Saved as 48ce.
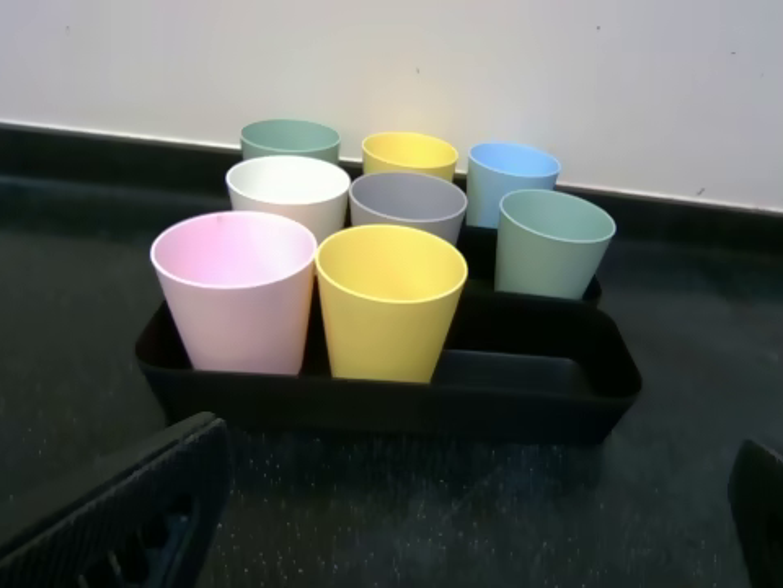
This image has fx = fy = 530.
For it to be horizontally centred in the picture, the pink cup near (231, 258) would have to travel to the right.
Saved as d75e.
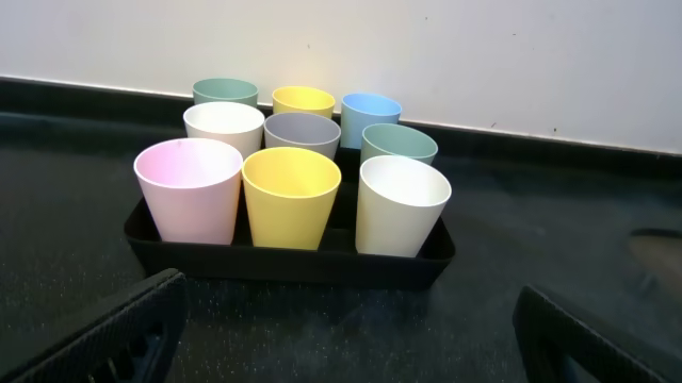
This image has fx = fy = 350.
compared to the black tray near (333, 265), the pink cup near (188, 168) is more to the left in this shot.
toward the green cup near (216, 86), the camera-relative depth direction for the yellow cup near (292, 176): farther
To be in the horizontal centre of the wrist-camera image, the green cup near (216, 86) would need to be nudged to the right.
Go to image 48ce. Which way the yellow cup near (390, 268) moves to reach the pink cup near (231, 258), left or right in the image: left.
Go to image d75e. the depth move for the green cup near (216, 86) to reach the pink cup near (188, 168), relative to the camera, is closer
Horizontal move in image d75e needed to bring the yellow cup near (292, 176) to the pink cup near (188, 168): left.
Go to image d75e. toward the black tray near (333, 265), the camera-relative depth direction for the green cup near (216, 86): closer
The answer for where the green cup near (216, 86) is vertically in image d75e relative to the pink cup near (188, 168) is up.
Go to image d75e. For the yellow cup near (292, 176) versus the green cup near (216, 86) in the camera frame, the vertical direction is down.
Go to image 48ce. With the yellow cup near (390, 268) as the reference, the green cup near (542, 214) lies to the right in the picture.
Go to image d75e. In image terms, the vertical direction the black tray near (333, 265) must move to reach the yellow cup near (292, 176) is up.
